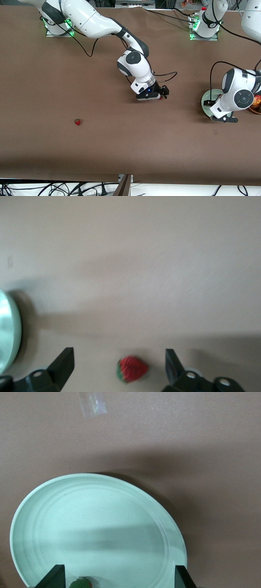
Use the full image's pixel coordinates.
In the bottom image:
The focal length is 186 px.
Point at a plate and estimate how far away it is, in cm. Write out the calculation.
Location: (97, 525)
Endpoints: (9, 542), (184, 542)
Apparent size = 184 − 9 = 175 px
Physical size ≈ 18.9 cm
Distance = focal length × physical size ÷ apparent size = 186 × 18.9 ÷ 175 = 20.1 cm
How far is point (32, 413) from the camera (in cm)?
18.5
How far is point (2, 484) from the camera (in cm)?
21.5
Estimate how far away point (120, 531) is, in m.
0.211
